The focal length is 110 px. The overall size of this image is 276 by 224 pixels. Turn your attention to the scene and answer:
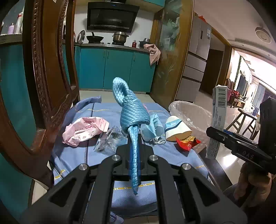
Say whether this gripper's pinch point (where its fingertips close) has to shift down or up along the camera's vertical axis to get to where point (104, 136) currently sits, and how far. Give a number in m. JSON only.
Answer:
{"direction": "down", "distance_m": 0.029}

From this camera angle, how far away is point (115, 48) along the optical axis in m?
1.42

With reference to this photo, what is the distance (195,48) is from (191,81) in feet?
2.19

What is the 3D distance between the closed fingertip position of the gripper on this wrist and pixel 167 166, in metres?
0.07

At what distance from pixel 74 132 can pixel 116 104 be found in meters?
0.27

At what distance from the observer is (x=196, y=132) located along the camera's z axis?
32.7cm

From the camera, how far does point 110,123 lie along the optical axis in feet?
1.19

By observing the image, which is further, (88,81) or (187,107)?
(88,81)

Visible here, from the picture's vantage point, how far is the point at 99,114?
39.6cm

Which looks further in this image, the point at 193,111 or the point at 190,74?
the point at 190,74

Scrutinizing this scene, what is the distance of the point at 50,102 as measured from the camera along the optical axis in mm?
185

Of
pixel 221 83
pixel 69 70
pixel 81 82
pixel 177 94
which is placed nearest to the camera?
pixel 69 70

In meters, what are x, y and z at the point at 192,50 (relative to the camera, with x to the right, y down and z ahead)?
(1.059, -1.089, 1.478)

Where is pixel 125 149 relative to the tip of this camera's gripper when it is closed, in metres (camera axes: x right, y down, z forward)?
(-0.007, 0.000, -0.040)

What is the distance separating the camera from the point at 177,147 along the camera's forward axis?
293 millimetres

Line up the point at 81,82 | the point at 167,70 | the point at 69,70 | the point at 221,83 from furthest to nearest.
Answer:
1. the point at 221,83
2. the point at 81,82
3. the point at 167,70
4. the point at 69,70

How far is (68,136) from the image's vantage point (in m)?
0.24

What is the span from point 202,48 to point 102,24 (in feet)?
6.45

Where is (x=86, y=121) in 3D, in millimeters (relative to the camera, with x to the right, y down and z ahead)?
(-132, 29, 273)

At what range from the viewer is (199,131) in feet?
1.05

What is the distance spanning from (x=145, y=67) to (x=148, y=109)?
4.603 ft

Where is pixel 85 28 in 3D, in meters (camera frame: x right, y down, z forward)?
(-0.952, -1.624, 1.433)

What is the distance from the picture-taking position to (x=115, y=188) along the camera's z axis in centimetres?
17.4

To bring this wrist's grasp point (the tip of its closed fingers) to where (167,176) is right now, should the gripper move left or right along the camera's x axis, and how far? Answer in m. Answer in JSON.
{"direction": "right", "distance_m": 0.022}

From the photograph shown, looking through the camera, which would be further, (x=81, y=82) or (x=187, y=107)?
(x=81, y=82)

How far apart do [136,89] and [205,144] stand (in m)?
1.62

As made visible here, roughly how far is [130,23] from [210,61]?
12.742ft
